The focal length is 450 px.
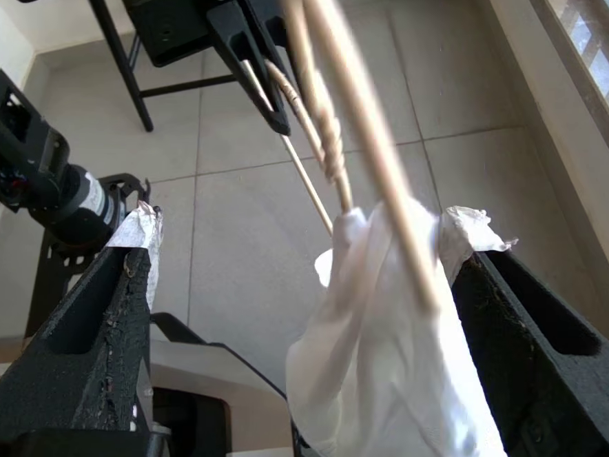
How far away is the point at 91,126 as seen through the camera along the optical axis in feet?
4.670

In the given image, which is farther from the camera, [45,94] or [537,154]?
[45,94]

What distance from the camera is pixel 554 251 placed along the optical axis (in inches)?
38.97

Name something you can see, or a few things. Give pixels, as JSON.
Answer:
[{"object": "hanger", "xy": [368, 109]}]

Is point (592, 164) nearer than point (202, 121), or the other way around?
point (592, 164)

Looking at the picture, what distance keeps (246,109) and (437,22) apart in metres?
0.643

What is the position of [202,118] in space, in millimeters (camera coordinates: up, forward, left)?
(340, 1360, 315)

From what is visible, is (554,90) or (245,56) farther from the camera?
(554,90)

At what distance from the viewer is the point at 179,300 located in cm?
105.5

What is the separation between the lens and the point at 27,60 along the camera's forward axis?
1.463m

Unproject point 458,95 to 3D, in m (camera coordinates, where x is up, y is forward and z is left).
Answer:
(0.359, 1.248, -0.413)

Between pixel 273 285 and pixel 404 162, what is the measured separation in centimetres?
46.4

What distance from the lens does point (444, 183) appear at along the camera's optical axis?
3.659 feet

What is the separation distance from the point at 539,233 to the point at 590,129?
0.240 meters

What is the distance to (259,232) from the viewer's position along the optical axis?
112.2 centimetres

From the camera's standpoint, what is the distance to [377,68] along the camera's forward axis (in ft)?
4.440

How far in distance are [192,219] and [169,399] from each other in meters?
0.570

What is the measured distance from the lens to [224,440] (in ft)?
2.108
